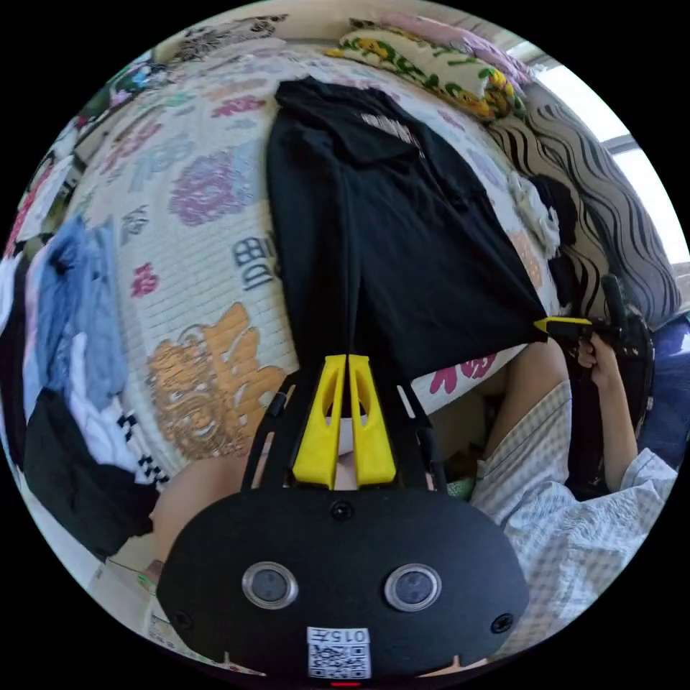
Q1. Where along the depth axis is the spot at pixel x=361, y=496, counting from the camera?
(1) 2.2 cm (2) 5.0 cm (3) 3.3 cm
A1. 2

